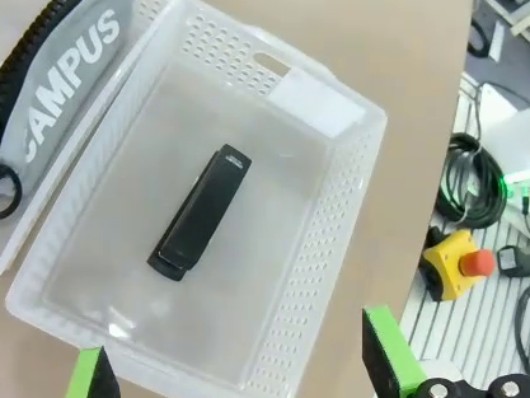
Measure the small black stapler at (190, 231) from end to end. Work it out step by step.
Actual size: about 12.0 cm
Edges: (163, 275), (239, 152)
Size in pixels = sqrt((239 - 163)^2 + (275 - 152)^2) = 145 px
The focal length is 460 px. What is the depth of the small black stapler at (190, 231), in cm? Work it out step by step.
Depth = focal length * actual size / size in pixels = 460 * 12.0 / 145 = 38.1 cm
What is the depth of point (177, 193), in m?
0.402
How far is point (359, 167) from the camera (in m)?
0.397
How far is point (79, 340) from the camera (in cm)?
28.6
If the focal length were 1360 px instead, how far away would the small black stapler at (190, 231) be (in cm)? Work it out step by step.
Depth = focal length * actual size / size in pixels = 1360 * 12.0 / 145 = 112.6 cm
